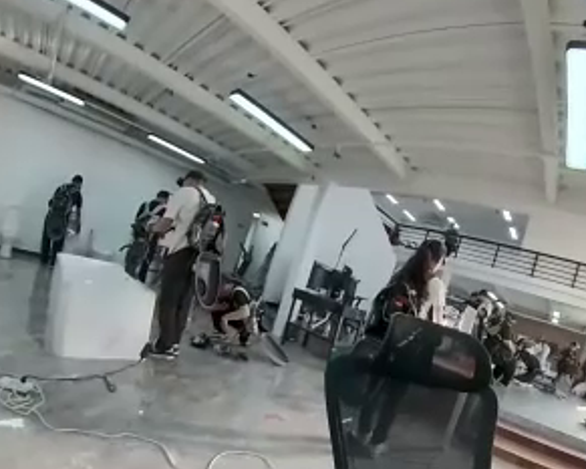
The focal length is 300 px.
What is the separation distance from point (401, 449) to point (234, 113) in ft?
15.716

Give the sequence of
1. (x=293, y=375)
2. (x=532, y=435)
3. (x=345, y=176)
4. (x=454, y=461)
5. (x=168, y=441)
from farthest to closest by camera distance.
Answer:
(x=345, y=176) → (x=293, y=375) → (x=532, y=435) → (x=168, y=441) → (x=454, y=461)

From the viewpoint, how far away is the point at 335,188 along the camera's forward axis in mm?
5238

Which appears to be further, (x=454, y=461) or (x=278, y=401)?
(x=278, y=401)

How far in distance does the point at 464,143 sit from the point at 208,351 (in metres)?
3.570

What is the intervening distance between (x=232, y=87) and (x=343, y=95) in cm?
155.2

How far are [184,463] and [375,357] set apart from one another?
4.514ft

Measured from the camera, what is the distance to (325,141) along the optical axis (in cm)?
453.1

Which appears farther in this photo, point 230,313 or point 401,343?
point 230,313

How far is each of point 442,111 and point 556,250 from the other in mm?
3453

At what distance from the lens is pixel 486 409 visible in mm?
633

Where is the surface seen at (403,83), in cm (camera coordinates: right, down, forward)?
(88.2, -141.2, 265.8)

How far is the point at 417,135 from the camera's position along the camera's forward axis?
3338mm

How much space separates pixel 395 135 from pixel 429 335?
10.930 ft

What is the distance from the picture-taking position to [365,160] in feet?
14.768

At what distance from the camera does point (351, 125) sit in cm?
344.4

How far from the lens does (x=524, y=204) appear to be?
2.907 meters

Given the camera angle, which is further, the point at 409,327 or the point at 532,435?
the point at 532,435

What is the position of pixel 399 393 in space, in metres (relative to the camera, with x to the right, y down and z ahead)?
(0.237, 0.378, 0.631)

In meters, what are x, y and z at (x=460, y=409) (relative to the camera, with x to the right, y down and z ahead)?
(0.423, 0.462, 0.630)

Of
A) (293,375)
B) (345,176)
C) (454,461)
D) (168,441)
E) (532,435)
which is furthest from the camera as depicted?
(345,176)

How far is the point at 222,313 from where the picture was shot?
3.535 m

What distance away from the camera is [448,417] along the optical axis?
2.019 feet
